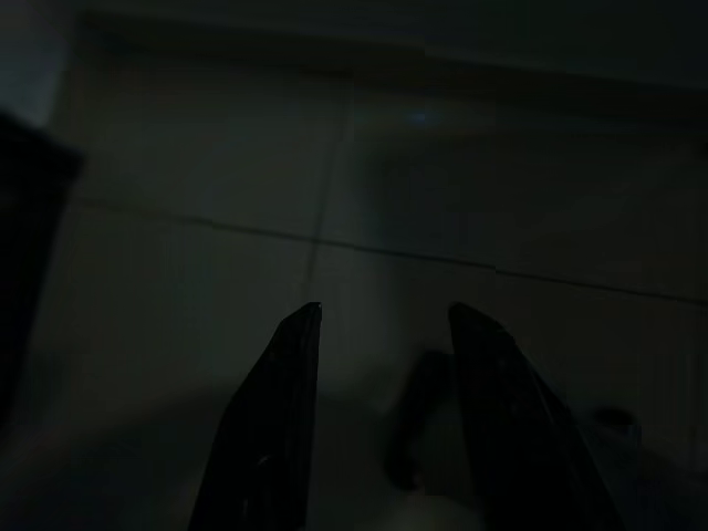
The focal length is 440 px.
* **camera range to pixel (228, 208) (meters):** 0.702
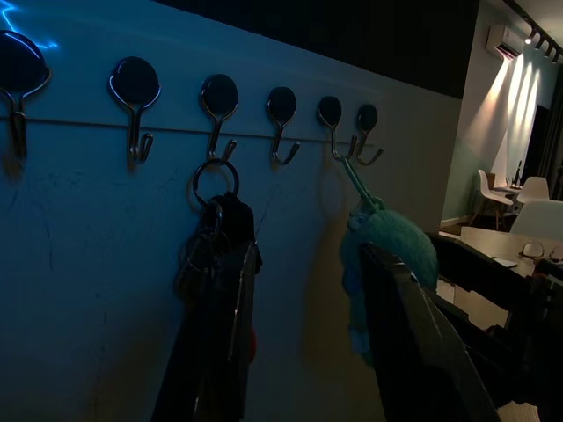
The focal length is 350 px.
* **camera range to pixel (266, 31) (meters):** 0.183
